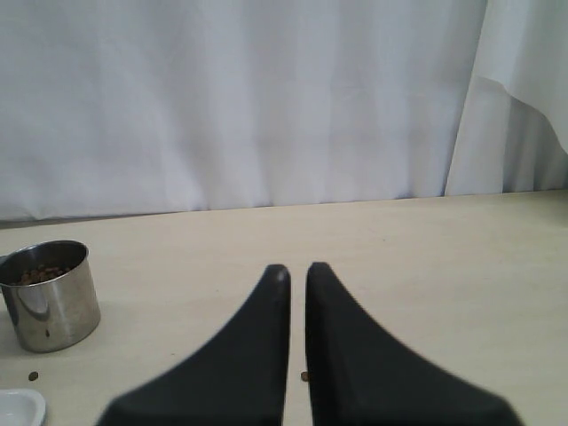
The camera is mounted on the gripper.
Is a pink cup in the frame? No
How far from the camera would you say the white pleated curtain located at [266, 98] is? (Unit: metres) The camera is 0.633 m from the white pleated curtain located at [266, 98].
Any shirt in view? No
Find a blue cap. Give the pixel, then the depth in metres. I don't see any blue cap in this image.
